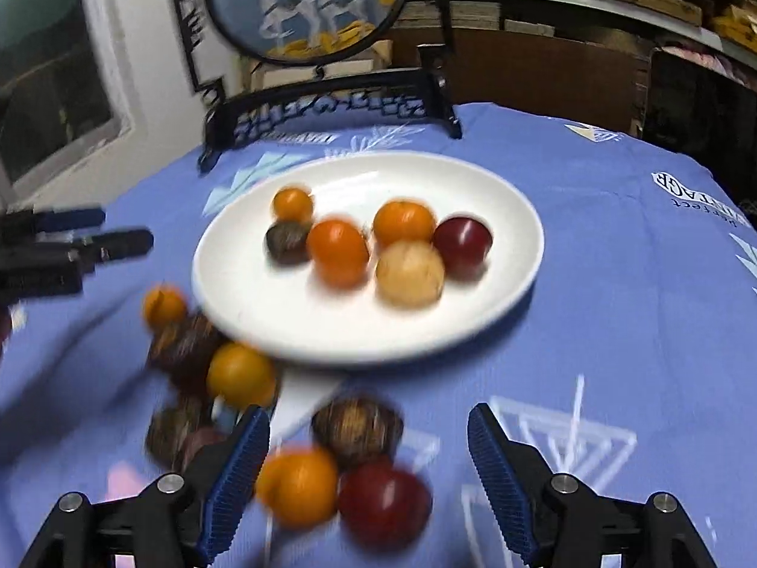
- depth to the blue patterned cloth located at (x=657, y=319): 202 millimetres
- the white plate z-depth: 242 millimetres
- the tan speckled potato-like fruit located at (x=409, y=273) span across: 41 millimetres
